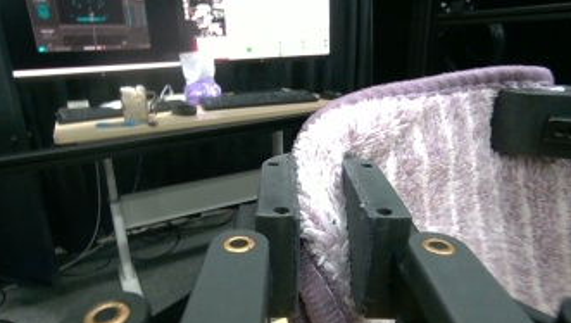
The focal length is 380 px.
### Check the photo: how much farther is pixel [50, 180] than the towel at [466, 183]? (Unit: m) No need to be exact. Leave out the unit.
1.5

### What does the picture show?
A black gripper holds a fluffy, light purple and white striped cloth, with a desk, keyboards and screens behind it.

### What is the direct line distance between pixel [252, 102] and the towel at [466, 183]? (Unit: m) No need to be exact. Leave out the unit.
1.3

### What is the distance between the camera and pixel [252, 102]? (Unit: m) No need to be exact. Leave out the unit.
1.4

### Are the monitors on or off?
They are on.

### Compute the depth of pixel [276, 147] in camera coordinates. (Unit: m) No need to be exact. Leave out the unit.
1.8

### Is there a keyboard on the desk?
Yes, there is.

